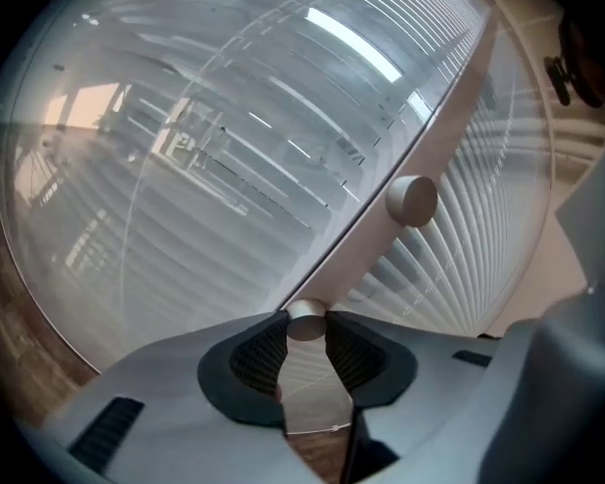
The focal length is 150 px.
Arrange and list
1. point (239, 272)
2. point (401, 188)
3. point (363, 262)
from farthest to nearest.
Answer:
point (239, 272) → point (363, 262) → point (401, 188)

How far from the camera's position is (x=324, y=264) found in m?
0.101

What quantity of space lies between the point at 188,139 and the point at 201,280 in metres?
0.124

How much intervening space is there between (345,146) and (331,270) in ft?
0.320

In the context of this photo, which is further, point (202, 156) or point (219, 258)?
point (219, 258)

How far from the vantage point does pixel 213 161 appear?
0.096 meters

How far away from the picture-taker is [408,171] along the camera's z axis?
0.275 ft

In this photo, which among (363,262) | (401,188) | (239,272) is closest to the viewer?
(401,188)

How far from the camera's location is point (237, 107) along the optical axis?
0.085m

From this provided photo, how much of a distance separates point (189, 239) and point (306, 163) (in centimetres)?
11.5

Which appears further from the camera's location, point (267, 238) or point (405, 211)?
point (267, 238)

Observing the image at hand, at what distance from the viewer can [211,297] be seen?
0.441 ft

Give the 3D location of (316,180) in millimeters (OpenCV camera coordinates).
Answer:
(11, -48, 111)

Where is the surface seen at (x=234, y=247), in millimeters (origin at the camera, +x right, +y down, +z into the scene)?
(-57, 5, 119)

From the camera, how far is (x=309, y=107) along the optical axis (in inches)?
3.63

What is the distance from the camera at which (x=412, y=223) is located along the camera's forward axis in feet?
0.259

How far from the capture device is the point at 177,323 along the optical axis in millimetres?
140

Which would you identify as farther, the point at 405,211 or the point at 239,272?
the point at 239,272

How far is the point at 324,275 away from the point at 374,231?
0.151 feet

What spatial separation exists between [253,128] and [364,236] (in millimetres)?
112

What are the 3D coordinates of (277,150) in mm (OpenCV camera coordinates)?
(-19, -68, 101)

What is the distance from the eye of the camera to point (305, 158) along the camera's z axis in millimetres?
105

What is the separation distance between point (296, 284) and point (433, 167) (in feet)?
0.442
